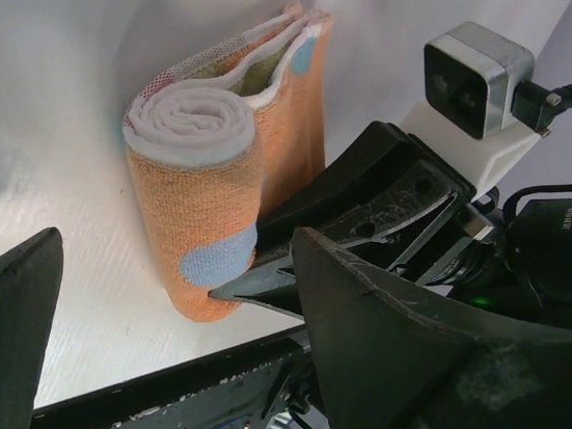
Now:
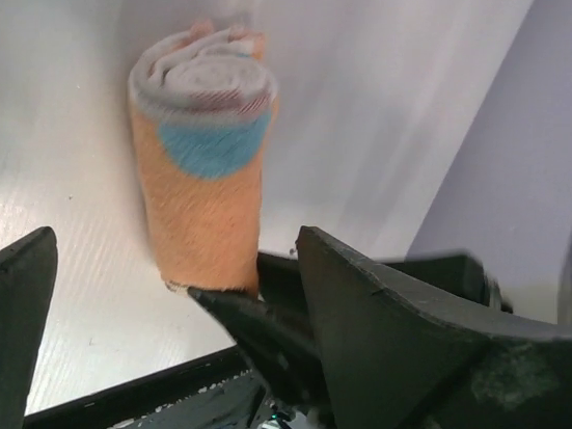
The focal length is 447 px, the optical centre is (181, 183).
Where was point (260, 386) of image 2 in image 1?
[276, 380]
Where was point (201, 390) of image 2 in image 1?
[223, 381]
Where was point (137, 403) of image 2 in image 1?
[162, 391]
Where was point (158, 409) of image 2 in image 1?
[182, 398]
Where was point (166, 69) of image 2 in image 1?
moved
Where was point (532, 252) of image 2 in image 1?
hidden
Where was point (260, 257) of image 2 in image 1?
moved
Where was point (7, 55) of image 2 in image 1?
[76, 51]
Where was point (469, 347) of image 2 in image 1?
on the gripper
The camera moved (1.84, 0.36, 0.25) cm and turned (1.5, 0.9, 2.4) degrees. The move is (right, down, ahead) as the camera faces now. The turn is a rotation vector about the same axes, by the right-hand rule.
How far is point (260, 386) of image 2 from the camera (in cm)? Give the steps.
In image 1: (276, 380)
Lens distortion: small
Corrected for the turn = (276, 380) rotated by (-1.5, -0.9, -2.4) degrees = (278, 389)
Parallax in x = 278 − 260 = 18 px
Pixels from centre = 278 − 181 = 97 px
Depth = (focal length × move right − pixels from centre × move ahead) / parallax = (447 × 1.84 − 97 × 0.25) / 18 = (822.48 − 24.25) / 18 = 798.23 / 18 = 44.3 cm
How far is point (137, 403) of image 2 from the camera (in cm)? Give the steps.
In image 1: (162, 391)
Lens distortion: small
Corrected for the turn = (162, 391) rotated by (-1.5, -0.9, -2.4) degrees = (164, 406)
Parallax in x = 164 − 137 = 27 px
Pixels from centre = 164 − 181 = -17 px
Depth = (focal length × move right − pixels from centre × move ahead) / parallax = (447 × 1.84 − (-17) × 0.25) / 27 = (822.48 − (-4.25)) / 27 = 826.73 / 27 = 30.6 cm
